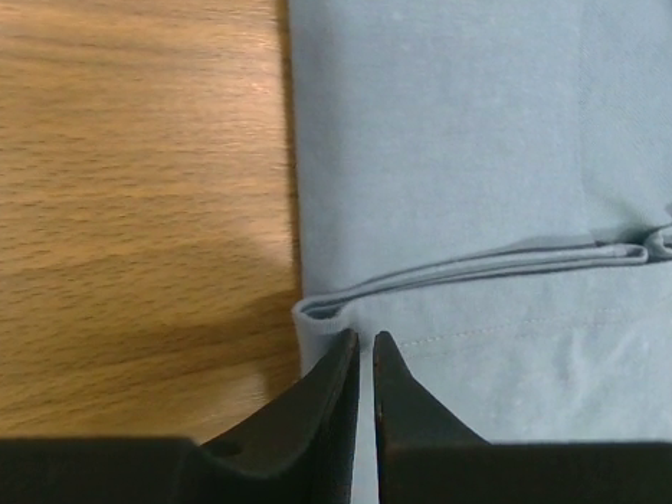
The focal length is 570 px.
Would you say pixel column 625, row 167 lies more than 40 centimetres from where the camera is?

no

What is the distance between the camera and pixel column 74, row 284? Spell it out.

thirteen centimetres

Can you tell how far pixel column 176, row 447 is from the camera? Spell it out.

three centimetres

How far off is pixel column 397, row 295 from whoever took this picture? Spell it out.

sixteen centimetres

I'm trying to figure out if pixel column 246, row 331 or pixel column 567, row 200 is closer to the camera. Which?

pixel column 246, row 331

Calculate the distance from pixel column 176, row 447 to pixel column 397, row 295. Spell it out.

twelve centimetres

